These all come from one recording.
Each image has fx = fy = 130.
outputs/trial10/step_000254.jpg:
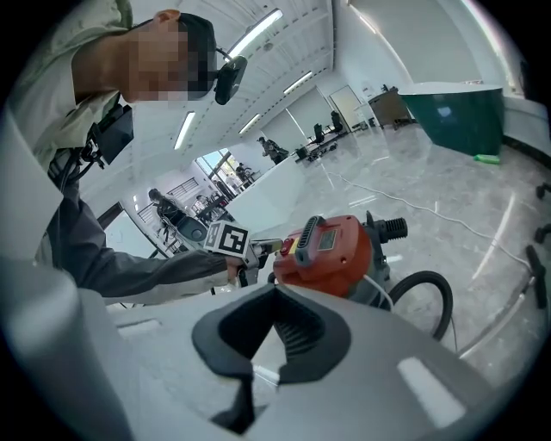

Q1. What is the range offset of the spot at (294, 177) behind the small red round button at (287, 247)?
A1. 1.74 meters

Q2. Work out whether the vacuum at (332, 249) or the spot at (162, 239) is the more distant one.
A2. The spot at (162, 239)

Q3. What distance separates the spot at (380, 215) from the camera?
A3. 0.73 meters

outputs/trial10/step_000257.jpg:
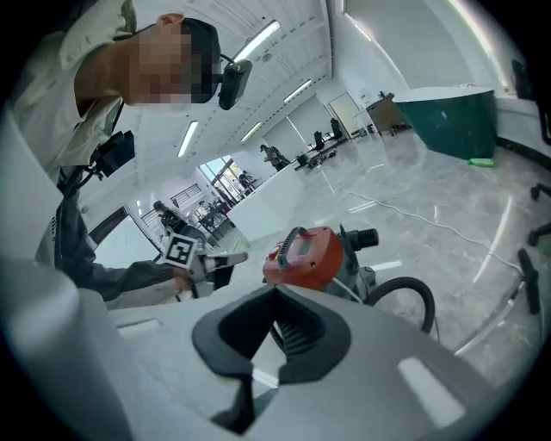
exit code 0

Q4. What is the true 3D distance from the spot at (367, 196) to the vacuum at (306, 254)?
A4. 1.09 meters

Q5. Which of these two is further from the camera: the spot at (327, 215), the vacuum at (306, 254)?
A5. The spot at (327, 215)

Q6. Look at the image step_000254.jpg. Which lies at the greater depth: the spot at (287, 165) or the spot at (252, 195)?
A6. The spot at (287, 165)

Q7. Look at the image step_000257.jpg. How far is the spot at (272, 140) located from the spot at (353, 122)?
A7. 3.70 meters

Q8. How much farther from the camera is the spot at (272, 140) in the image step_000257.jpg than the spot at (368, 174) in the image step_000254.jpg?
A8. 4.49 meters

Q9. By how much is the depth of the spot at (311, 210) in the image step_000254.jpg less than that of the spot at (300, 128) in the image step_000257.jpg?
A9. 3.85 meters

